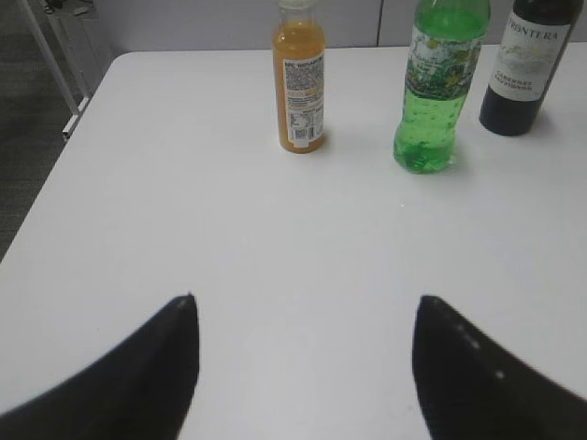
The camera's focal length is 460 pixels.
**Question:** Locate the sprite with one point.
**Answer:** 436,86

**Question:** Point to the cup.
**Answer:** can't see any cup

